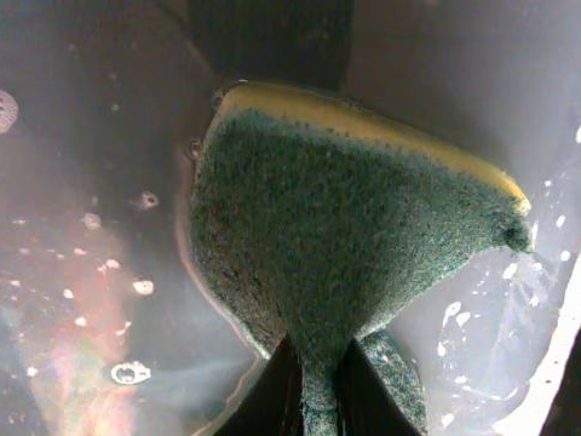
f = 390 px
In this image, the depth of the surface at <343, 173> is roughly 8.1 cm.
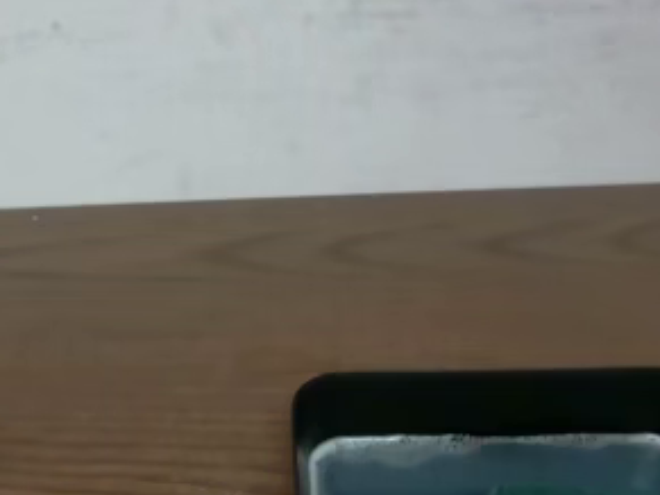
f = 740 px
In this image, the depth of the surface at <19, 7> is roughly 53.2 cm.
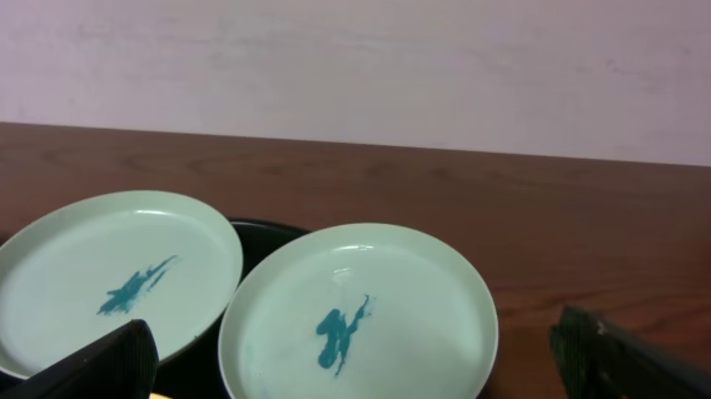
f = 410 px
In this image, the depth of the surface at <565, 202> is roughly 50.6 cm.
